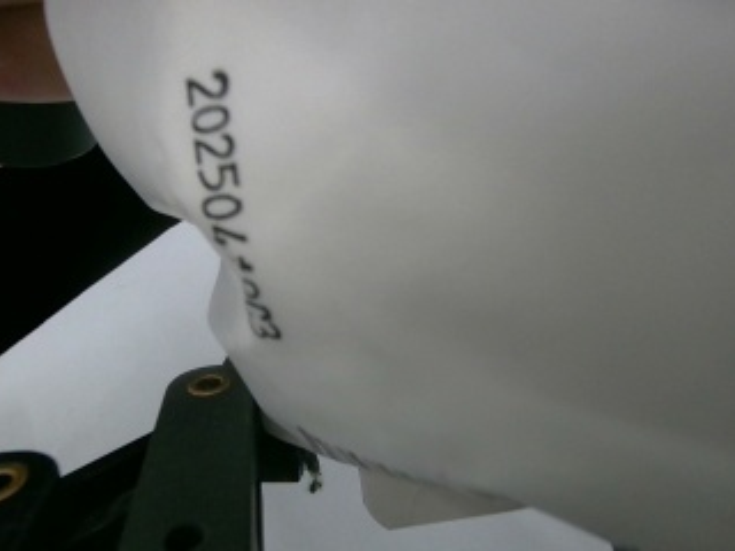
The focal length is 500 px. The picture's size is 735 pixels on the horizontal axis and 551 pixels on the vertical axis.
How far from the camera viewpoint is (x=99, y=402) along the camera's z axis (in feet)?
0.899

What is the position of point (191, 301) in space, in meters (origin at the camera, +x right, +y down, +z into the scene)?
(-0.108, 0.016, 0.307)

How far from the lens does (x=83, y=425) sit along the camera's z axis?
10.44 inches

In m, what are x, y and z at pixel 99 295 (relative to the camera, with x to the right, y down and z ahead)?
(-0.197, 0.014, 0.366)

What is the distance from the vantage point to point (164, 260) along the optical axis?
0.363 meters

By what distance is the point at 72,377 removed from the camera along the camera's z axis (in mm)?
303

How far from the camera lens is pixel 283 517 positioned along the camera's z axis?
180mm

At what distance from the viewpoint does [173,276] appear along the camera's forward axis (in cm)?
33.8

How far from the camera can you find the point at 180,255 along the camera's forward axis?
1.165 ft

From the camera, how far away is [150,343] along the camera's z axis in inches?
11.58

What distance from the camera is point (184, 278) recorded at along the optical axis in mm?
330

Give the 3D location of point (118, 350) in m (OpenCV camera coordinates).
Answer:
(-0.151, 0.045, 0.303)
